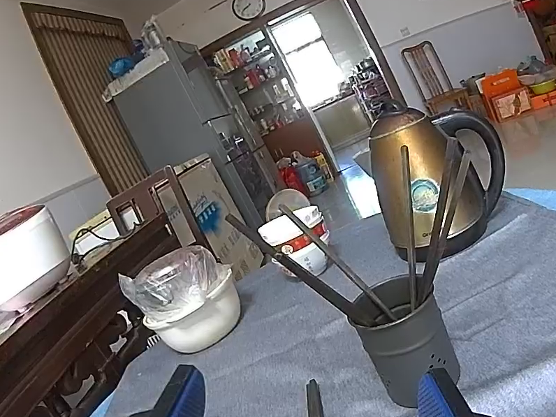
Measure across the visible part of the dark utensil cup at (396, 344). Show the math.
True span ~ 7.1 cm
Opposite edges: (370, 358), (443, 322)
Span in the image = sqrt((443 - 370)**2 + (358 - 322)**2) = 81 px
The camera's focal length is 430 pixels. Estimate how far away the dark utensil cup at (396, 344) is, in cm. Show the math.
Distance from the camera = focal length * true span / span in the image = 430 * 7.1 / 81 = 37.7 cm
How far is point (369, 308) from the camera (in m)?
0.399
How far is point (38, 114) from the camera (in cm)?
215.3
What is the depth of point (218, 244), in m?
2.419
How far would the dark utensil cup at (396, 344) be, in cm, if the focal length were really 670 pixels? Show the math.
Distance from the camera = focal length * true span / span in the image = 670 * 7.1 / 81 = 58.7 cm
